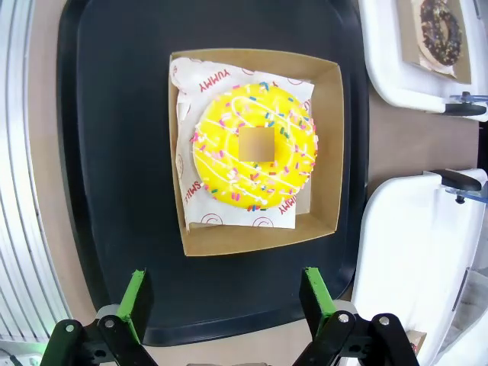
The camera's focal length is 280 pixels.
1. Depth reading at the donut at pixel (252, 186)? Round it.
19 cm
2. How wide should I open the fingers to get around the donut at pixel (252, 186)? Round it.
9 cm
